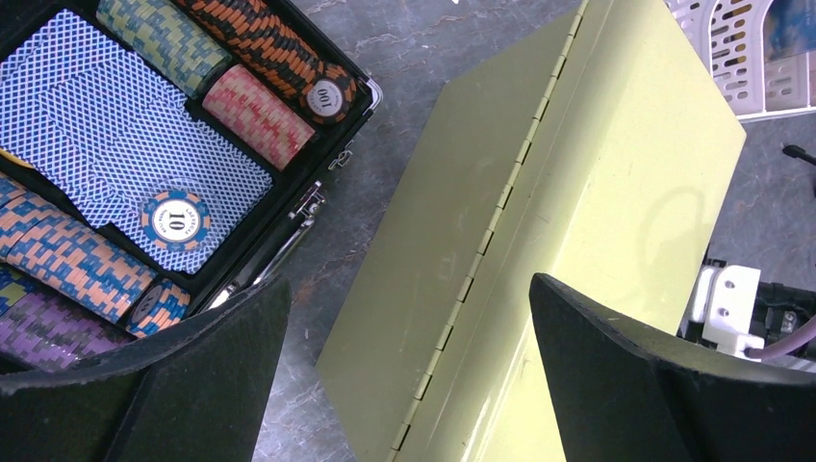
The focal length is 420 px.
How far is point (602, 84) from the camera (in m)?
0.198
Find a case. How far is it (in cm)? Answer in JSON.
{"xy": [565, 180], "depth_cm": 19.4}
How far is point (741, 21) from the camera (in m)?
0.424
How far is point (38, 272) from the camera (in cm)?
24.0
